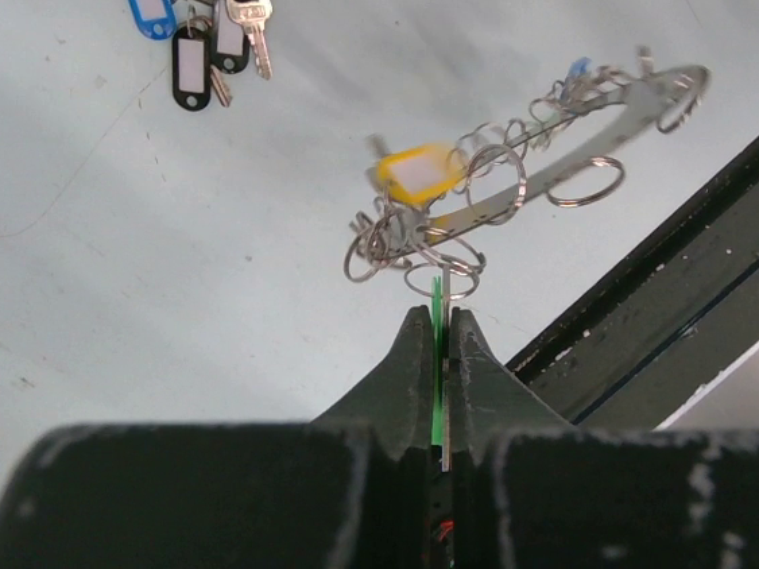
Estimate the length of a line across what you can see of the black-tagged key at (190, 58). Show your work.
Physical size ≈ 5.0 cm
Opposite edges: (188, 23), (193, 110)
Size in pixels = √((193 − 188)² + (110 − 23)²) = 87 px
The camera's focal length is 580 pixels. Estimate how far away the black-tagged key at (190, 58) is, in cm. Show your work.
Depth = focal length × physical size / size in pixels = 580 × 5.0 / 87 = 33.3 cm
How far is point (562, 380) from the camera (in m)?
0.464
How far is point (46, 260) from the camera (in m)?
0.366
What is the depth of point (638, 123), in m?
0.412
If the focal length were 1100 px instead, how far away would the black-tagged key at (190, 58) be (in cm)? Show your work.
Depth = focal length × physical size / size in pixels = 1100 × 5.0 / 87 = 63.2 cm
